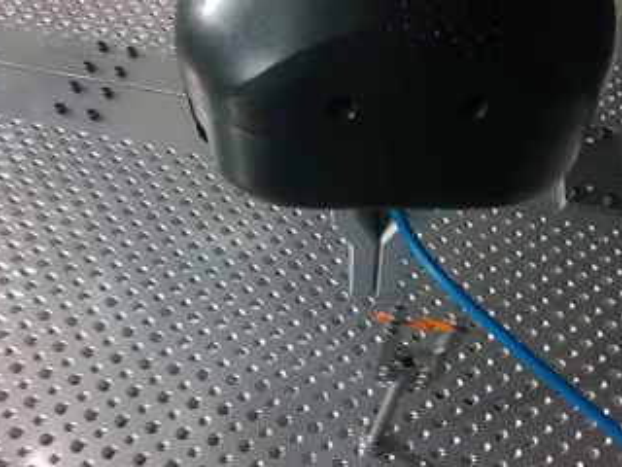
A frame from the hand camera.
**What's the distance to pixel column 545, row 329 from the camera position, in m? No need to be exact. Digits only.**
0.43

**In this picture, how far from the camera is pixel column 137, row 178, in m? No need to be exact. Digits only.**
0.50

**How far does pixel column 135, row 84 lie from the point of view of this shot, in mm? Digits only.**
563

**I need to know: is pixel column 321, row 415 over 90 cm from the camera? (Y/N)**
N

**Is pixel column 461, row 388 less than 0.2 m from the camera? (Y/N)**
N

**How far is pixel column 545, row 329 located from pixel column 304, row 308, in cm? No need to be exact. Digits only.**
18

